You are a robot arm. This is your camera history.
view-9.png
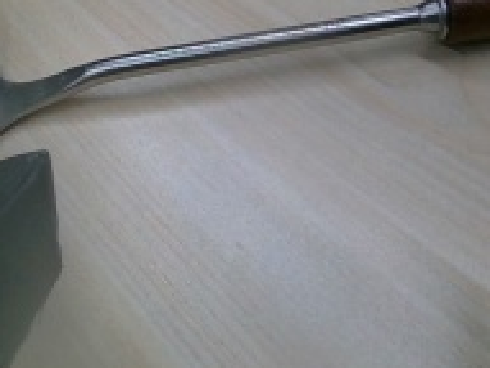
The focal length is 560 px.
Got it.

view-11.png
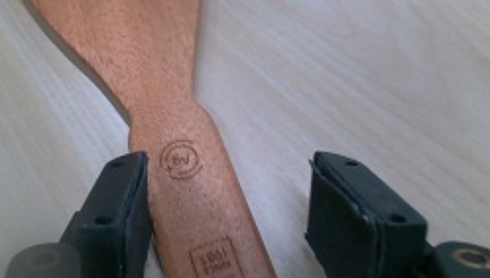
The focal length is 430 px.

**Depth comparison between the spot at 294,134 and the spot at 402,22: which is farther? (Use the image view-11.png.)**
the spot at 402,22

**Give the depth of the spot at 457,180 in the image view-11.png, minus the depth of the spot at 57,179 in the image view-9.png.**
-3.1 cm

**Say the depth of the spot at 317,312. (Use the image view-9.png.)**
12.9 cm

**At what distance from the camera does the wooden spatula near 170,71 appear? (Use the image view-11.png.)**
11.8 cm

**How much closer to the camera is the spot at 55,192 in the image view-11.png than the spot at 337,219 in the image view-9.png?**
2.3 cm

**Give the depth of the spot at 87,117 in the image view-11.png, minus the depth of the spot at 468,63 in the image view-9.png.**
-2.6 cm

